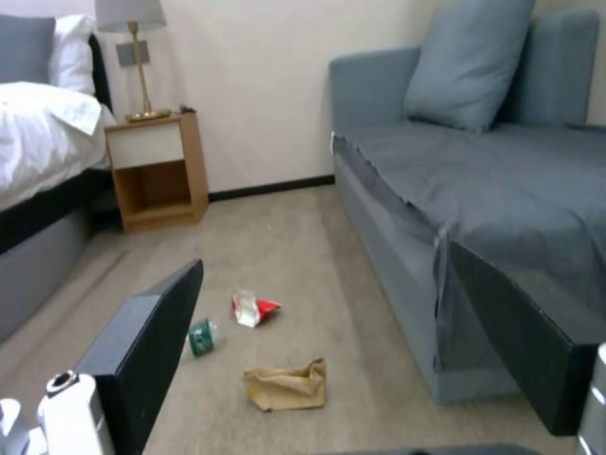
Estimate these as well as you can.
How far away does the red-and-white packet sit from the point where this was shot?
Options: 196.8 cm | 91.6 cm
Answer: 91.6 cm
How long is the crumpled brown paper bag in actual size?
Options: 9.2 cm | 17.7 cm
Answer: 17.7 cm
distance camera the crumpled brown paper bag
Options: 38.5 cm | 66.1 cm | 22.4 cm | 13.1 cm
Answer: 66.1 cm
